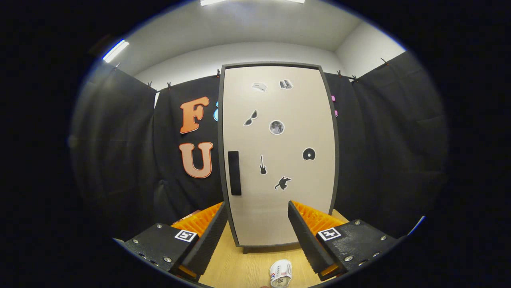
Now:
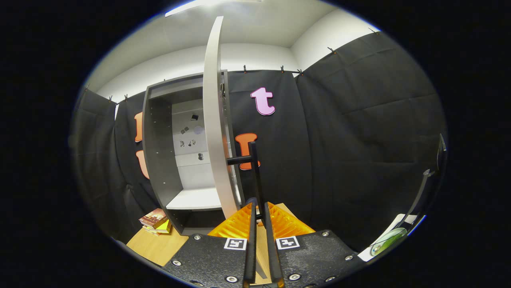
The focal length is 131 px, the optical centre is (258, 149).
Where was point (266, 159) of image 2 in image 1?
hidden
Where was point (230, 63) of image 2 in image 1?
hidden
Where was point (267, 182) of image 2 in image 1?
hidden
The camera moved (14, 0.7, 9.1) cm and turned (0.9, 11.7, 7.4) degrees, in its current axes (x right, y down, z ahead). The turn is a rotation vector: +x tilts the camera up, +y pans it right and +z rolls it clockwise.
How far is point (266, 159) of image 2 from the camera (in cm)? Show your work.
Same point in image 1: hidden, so can't triangulate
Depth: about 100.6 cm
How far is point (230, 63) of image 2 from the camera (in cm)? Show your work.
Same point in image 1: hidden, so can't triangulate
Depth: about 104.9 cm
